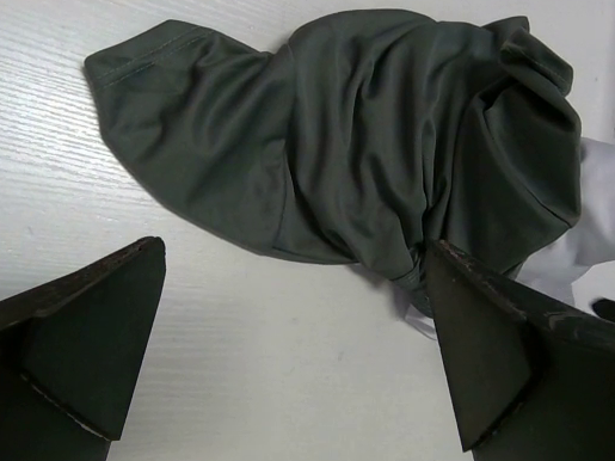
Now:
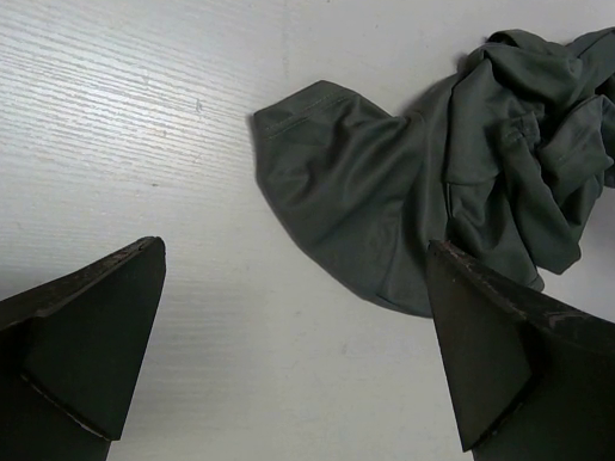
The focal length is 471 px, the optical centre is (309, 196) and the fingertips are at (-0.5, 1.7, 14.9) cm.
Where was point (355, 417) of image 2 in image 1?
[353, 424]
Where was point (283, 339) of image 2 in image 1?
[280, 345]
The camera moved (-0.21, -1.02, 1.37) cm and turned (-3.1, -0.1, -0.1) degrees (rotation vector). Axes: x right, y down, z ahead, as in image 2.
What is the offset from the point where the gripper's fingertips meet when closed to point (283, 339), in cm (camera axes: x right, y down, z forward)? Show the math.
Same point in image 1: (280, 345)
Lens distortion: small
Corrected for the turn = (280, 345) rotated by (3.1, 0.1, 0.1) degrees = (281, 317)
Disparity in y = 317 − 339 = -22 px
Pixels from centre = 317 − 196 = 121 px
Depth = (focal length × move down − pixels from centre × move ahead) / disparity = (471 × (-1.02) − 121 × 1.37) / (-22) = (-480.42 − 165.77) / (-22) = -646.19 / (-22) = 29.4 cm
Right of the camera = (x − centre x) × depth / focal length = (283 − 309) × 29.4 / 471 = -1.6 cm
Down from the camera = (y − centre y) × depth / focal length = (339 − 196) × 29.4 / 471 = 8.9 cm
Offset = (right, down, depth) − fingertips = (-1.6, 8.9, 29.4) − (-0.5, 1.7, 14.9) = (-1.1, 7.2, 14.5) cm
Would closing now pinch that exact spot? no
